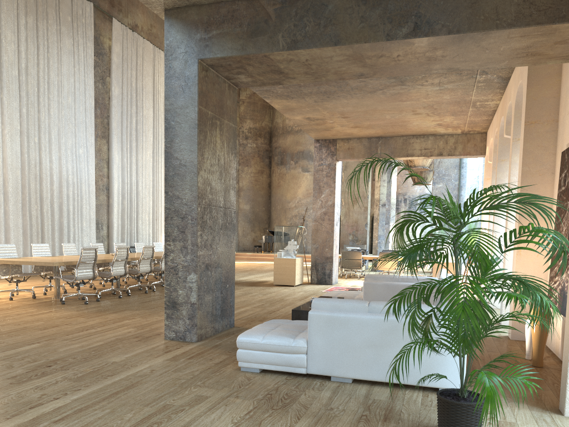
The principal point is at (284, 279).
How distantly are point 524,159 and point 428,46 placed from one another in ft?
7.00

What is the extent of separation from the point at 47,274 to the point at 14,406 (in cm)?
1216

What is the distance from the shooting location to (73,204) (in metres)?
15.5

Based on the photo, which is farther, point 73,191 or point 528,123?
point 73,191

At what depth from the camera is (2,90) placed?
12.8 metres

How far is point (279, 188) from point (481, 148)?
17.0 m

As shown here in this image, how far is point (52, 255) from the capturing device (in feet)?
48.4

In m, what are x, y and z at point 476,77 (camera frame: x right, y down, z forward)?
(3.04, -3.20, 7.74)

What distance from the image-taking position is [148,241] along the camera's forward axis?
64.3ft

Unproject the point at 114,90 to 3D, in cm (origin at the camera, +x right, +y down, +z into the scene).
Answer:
(-595, -661, 1712)

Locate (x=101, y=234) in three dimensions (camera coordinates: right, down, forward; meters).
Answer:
(-6.39, -1.56, 17.09)

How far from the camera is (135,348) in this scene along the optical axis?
5439 mm

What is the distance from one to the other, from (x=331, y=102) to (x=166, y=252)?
203 inches

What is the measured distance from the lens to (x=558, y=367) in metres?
5.01

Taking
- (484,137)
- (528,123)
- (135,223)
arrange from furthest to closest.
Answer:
(135,223) → (484,137) → (528,123)

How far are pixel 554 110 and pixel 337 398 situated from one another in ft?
15.5

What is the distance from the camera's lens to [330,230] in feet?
42.8

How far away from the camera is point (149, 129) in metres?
19.2

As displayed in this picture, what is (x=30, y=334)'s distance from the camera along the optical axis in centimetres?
605

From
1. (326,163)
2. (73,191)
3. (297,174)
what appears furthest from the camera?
(297,174)

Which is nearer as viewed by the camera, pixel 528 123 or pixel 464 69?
pixel 464 69

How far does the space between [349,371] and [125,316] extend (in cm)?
441

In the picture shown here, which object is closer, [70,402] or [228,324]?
[70,402]
